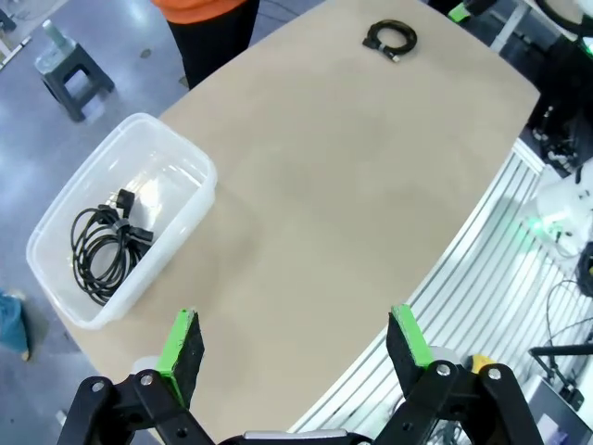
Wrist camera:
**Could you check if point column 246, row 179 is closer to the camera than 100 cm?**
Yes

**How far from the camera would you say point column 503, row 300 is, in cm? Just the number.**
69.4

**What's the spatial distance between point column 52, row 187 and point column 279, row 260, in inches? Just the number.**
67.3

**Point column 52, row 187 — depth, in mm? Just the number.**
1557

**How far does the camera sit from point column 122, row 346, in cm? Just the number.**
51.2

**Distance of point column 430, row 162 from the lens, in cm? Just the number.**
62.2

